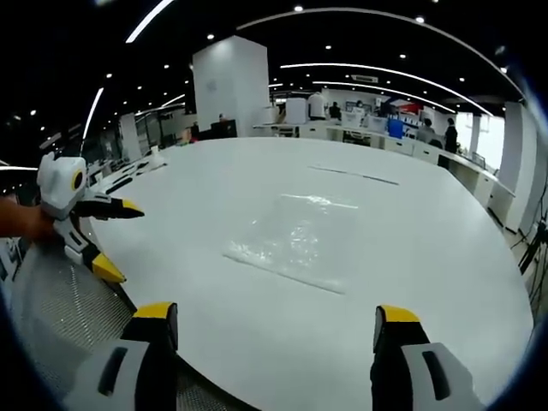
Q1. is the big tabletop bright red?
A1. no, it's white

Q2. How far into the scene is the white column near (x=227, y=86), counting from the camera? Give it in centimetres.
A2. The white column near (x=227, y=86) has a depth from the camera of 210.9 centimeters.

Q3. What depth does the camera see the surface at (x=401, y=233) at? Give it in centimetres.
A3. Relative to the camera, the surface at (x=401, y=233) sits at a depth of 27.1 centimeters.

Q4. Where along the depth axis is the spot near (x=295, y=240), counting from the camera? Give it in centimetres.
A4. The spot near (x=295, y=240) is at a depth of 27.7 centimeters.

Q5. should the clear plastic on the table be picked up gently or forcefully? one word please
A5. gently

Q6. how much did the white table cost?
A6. i can't tell the price of the table from a photo.

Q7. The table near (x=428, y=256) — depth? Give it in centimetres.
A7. The table near (x=428, y=256) appears at a camera distance of 21.4 centimeters.

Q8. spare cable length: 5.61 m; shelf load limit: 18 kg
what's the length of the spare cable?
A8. 5.61 m

